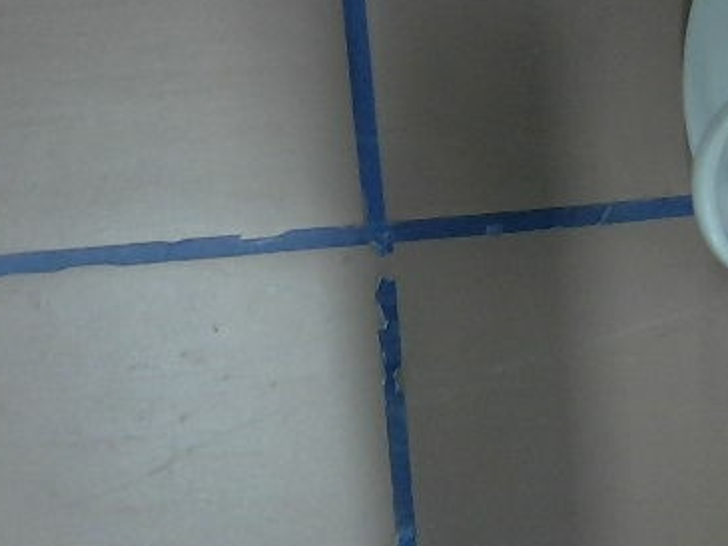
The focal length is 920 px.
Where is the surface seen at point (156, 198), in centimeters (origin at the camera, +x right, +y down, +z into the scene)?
(-9.2, -3.3, 41.1)

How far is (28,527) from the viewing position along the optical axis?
454mm

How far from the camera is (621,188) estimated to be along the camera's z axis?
41.7 cm

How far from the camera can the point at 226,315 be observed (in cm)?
42.7

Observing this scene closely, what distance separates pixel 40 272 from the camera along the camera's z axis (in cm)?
41.9

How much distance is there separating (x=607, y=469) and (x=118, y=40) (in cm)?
30.3

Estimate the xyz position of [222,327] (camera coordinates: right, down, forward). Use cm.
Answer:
(-6.5, 2.5, 42.9)

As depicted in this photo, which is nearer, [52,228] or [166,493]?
[52,228]

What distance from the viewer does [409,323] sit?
0.43 meters

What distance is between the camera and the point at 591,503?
0.46 m

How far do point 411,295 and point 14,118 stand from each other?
192 millimetres

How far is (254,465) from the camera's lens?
17.64 inches

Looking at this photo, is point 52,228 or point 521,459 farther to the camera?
point 521,459

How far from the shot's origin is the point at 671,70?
0.40 m

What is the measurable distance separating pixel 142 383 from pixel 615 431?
0.744 feet

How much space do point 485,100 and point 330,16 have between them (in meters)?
0.08

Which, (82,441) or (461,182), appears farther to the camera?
(82,441)

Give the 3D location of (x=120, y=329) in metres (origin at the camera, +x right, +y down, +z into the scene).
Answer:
(-0.112, 0.026, 0.427)

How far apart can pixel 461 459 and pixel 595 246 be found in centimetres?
12.1

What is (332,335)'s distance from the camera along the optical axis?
0.43m

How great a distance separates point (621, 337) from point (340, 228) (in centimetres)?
14.2
